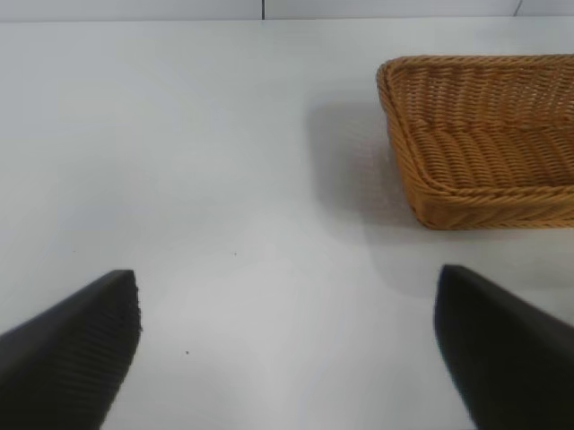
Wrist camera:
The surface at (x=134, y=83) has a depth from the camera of 22.5 inches.
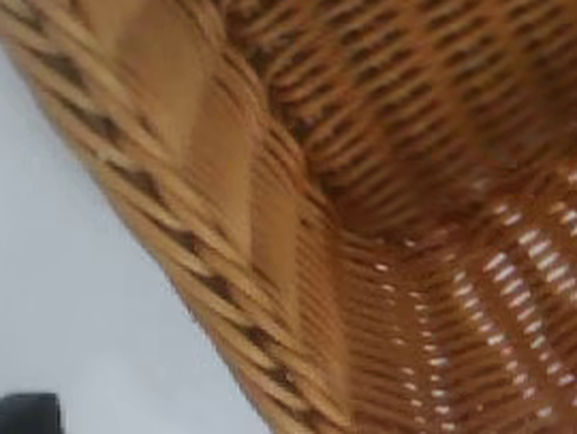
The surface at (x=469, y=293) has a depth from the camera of 11.7 inches.
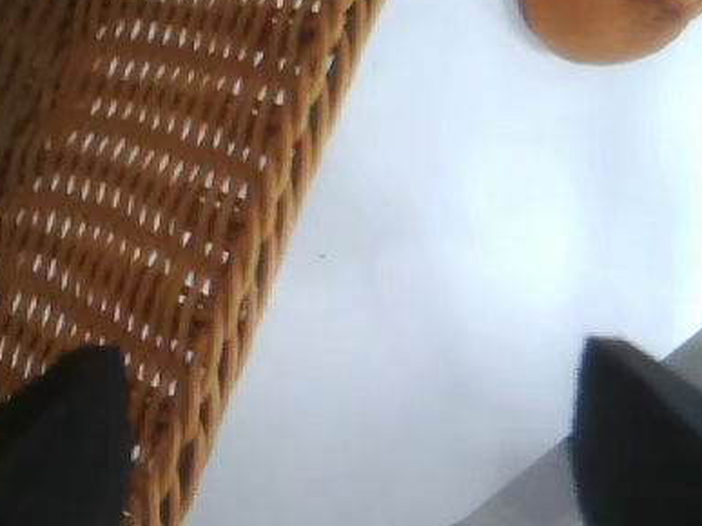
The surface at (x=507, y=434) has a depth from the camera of 19.5 inches.
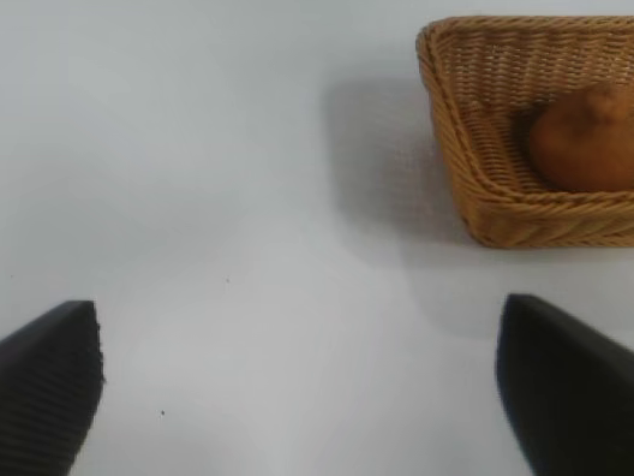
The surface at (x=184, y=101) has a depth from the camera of 20.9 inches.
